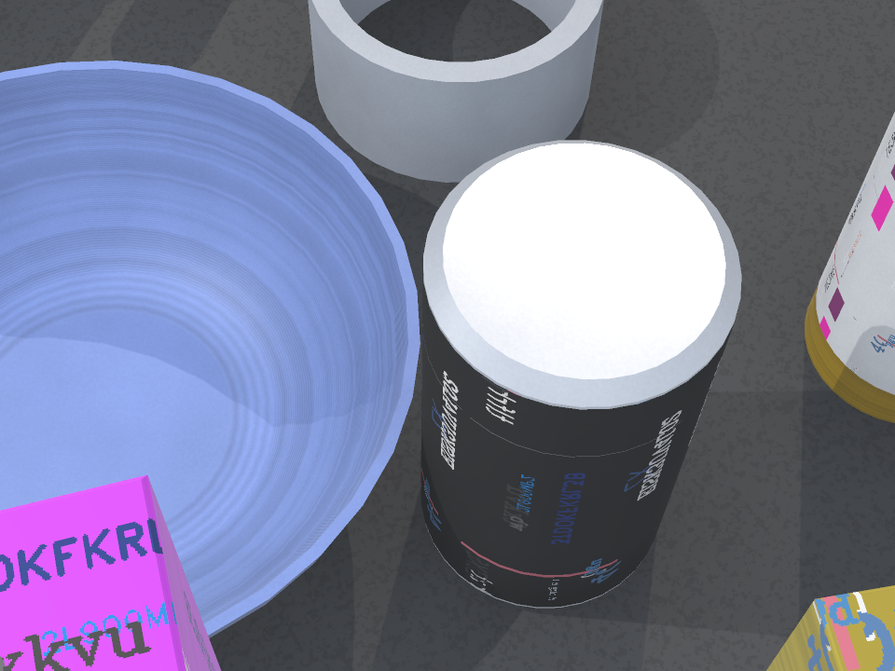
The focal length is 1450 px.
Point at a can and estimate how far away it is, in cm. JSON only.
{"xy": [566, 363], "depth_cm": 28.3}
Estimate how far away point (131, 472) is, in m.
0.399
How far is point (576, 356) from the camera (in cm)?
28.4
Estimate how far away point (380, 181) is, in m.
0.456
